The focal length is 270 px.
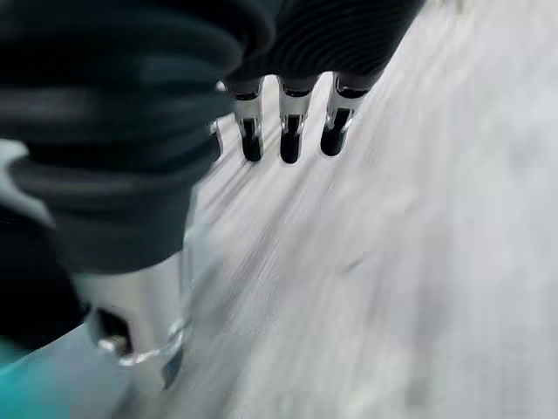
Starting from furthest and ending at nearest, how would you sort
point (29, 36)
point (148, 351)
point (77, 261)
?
point (148, 351) → point (77, 261) → point (29, 36)

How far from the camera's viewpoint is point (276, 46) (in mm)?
78

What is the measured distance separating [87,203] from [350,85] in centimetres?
11.9

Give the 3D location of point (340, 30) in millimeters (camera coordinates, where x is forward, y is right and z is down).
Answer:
(80, 22, -56)

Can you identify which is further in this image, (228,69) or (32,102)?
(228,69)

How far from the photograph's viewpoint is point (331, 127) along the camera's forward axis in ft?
0.556

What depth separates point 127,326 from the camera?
6.9 cm

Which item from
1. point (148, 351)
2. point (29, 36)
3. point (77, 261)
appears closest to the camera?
point (29, 36)

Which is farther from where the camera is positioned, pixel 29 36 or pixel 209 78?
pixel 209 78

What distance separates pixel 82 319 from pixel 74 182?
289 millimetres

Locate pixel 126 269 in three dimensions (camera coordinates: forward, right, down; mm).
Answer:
(56, -28, 10)

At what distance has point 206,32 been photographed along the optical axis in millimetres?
50

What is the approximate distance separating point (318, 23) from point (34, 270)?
7.12 inches

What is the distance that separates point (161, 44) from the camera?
44mm

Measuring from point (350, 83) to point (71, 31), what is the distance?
112 mm

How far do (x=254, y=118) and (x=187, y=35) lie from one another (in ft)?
0.392

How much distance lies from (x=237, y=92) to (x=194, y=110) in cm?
9.1

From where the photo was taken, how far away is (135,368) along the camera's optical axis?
82 millimetres

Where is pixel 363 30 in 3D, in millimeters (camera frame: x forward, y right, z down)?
(82, 29, -57)

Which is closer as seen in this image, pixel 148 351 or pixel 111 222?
pixel 111 222

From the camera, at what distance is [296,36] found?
0.076 m

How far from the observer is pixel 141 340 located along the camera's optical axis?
73 mm

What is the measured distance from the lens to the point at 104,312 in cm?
6.5
